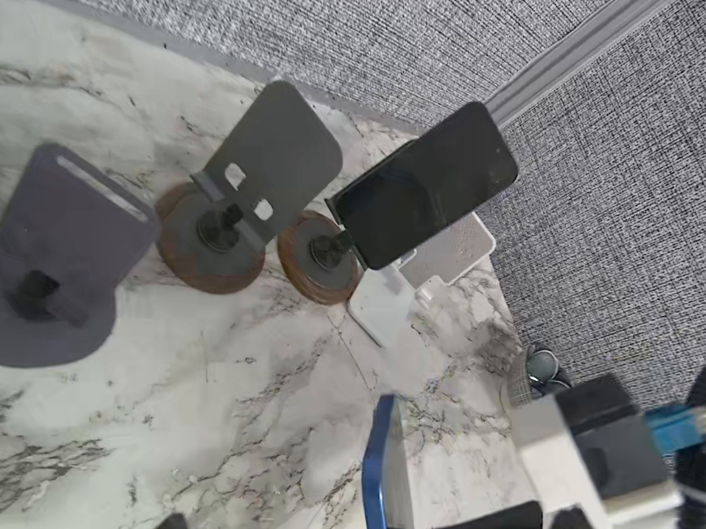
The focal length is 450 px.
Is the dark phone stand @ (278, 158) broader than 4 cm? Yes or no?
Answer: yes
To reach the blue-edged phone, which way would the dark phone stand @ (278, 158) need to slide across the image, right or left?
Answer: right
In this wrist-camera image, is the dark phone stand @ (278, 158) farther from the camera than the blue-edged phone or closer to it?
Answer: farther
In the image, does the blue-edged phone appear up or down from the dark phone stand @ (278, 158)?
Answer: down
